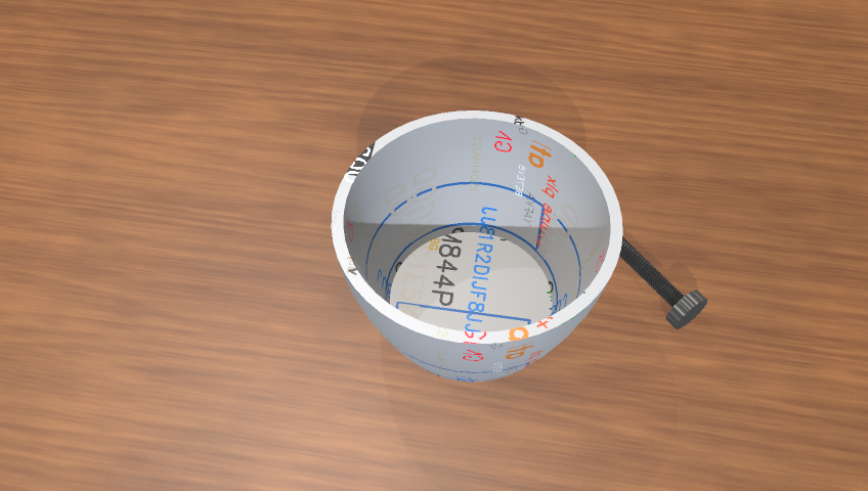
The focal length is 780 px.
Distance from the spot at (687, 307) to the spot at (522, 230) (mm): 83
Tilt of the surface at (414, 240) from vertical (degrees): 20
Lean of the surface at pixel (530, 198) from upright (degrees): 16
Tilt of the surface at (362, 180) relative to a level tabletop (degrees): 85
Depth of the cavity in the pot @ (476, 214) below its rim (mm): 64
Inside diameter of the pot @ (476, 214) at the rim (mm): 106
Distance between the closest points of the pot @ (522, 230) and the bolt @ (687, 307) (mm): 25
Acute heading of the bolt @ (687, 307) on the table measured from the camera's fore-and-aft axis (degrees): 35
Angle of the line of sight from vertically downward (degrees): 35
